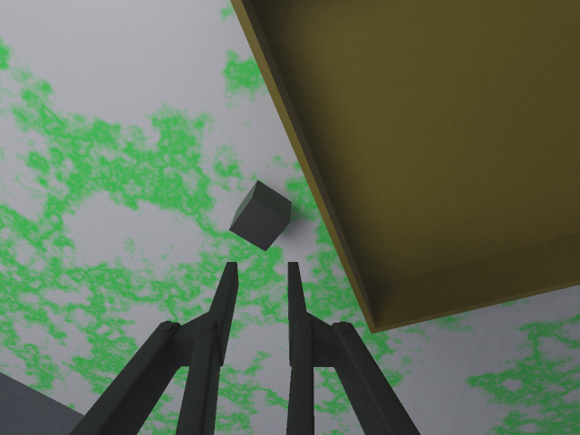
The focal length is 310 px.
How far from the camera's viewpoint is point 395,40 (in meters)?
0.209

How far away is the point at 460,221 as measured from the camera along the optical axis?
0.900 ft

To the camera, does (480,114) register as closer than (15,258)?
Yes

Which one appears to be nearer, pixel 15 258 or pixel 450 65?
pixel 450 65

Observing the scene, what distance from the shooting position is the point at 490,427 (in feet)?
1.412

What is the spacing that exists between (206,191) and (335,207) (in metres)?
0.113

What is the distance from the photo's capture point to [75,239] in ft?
0.989

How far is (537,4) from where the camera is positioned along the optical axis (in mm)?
198

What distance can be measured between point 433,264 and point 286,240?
0.139 meters

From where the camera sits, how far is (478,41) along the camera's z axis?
0.208m

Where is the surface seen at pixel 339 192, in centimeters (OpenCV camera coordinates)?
(4.1, -2.1, 26.5)

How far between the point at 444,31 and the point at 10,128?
0.333m

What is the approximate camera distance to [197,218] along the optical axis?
11.23 inches

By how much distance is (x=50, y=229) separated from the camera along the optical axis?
29.7 centimetres

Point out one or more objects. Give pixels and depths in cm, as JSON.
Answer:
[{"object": "bin", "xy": [473, 141], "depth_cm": 24.1}, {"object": "cube", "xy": [262, 216], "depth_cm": 24.1}]

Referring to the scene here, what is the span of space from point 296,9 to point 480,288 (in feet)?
0.838

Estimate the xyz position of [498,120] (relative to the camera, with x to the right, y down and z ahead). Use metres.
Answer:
(0.151, -0.070, 0.233)
